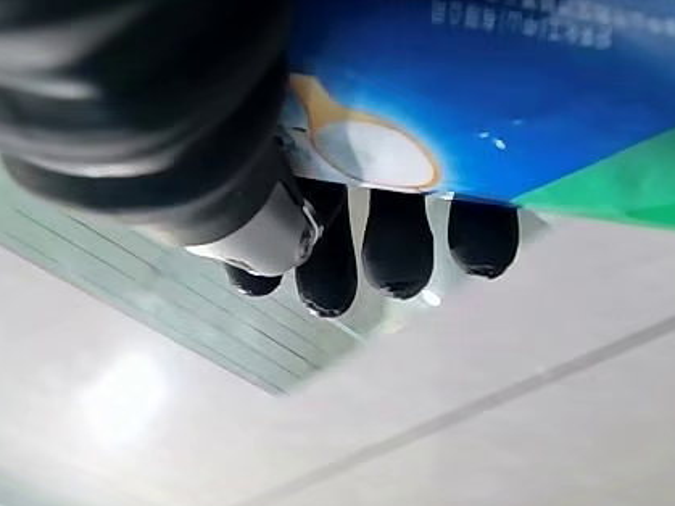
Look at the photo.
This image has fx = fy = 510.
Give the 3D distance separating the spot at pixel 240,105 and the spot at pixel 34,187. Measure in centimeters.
3.4
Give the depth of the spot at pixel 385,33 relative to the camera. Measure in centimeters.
8.5
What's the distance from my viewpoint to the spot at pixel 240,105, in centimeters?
7.8
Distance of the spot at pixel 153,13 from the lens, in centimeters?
5.7
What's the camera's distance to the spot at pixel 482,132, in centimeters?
8.0
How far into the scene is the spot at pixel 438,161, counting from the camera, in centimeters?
9.0
